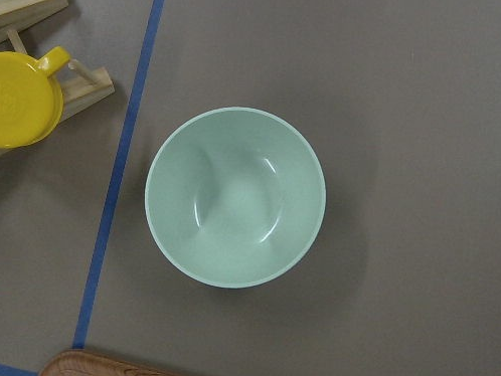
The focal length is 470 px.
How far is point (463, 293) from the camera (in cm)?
37.4
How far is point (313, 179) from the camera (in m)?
0.35
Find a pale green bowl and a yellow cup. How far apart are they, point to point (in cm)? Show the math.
Pale green bowl: at (236, 182), depth: about 39.4 cm
Yellow cup: at (4, 97), depth: about 32.4 cm
Gap across the image: about 17.0 cm
Depth gap = 39.4 - 32.4 = 7.0 cm
Total distance = sqrt(gap across the image^2 + depth gap^2) = sqrt(17.0^2 + 7.0^2) = 18.4 cm
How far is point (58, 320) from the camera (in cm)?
39.3
